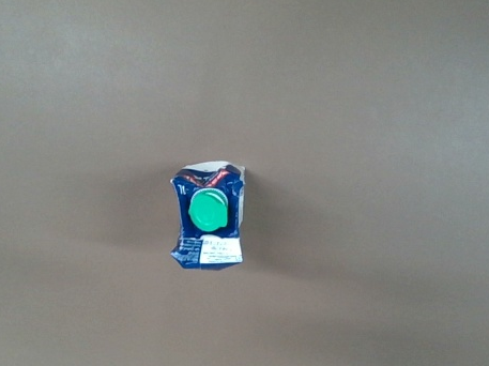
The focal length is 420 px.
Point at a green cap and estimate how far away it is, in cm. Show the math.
Pixel: (208, 210)
Edges: (208, 188), (208, 231)
Size in the image = 231 - 188 = 43 px
True size ≈ 3.4 cm
Depth = focal length × true size / size in the image = 420 × 3.4 / 43 = 33.2 cm
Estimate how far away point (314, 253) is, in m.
0.532
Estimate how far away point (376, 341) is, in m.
0.554
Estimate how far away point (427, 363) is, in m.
0.556
